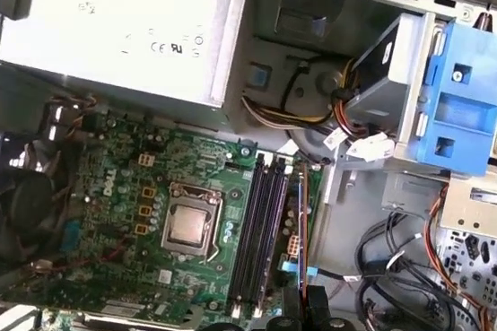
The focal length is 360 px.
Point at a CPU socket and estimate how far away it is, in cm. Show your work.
Pixel: (189, 233)
Edges: (188, 253), (198, 188)
Size in pixels = √((198 - 188)² + (253 - 188)²) = 66 px
True size ≈ 6.5 cm
Depth = focal length × true size / size in pixels = 360 × 6.5 / 66 = 35.5 cm
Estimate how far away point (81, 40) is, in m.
0.20
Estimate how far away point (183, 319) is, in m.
0.30
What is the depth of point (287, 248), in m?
0.35
